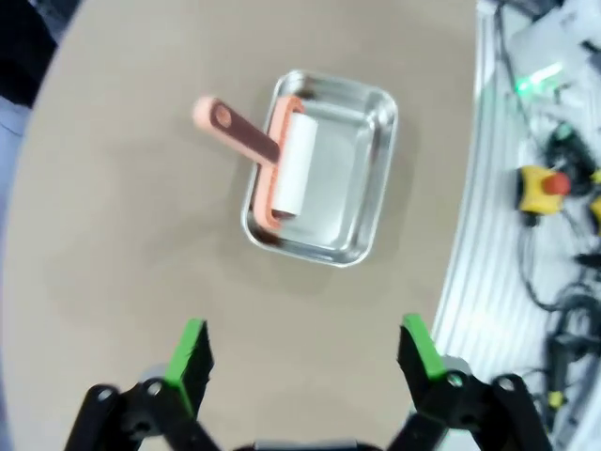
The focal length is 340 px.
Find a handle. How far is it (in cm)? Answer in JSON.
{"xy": [216, 117], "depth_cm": 22.1}
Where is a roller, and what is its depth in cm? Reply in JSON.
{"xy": [283, 152], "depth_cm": 32.3}
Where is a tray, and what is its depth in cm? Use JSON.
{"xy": [332, 232], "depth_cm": 37.7}
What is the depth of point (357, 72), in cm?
38.2
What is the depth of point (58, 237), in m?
0.361
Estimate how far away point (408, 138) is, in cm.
38.4
